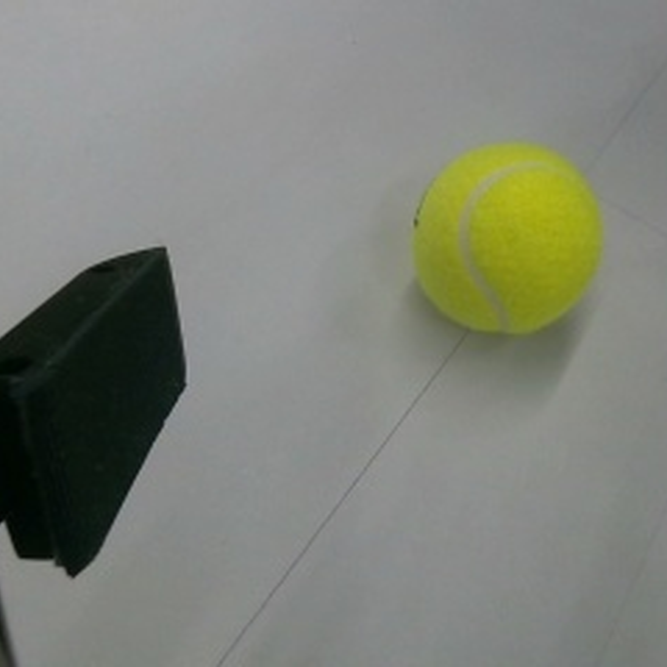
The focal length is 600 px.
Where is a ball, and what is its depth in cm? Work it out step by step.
Position in the image: (507, 237)
Edge pixels: (412, 239), (601, 239)
Apparent size = 601 - 412 = 189 px
True size ≈ 6.2 cm
Depth = focal length × true size / apparent size = 600 × 6.2 / 189 = 19.7 cm
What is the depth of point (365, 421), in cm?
20.8
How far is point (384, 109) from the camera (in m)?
0.29
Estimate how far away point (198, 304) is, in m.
0.22
